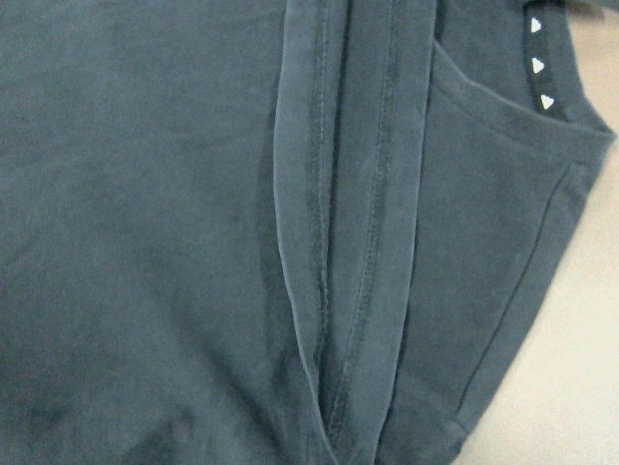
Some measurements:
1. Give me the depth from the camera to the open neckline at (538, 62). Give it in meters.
It's roughly 0.24 m from the lens.
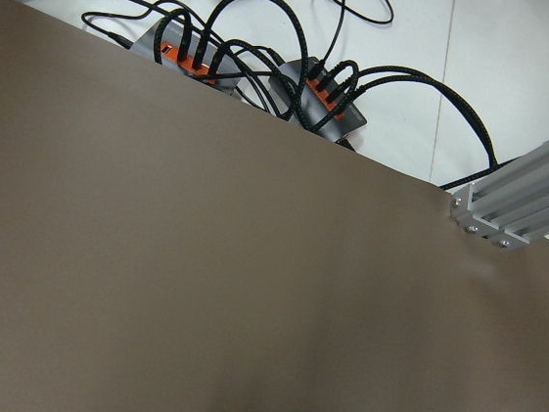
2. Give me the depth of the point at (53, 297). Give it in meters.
It's roughly 0.27 m from the lens.
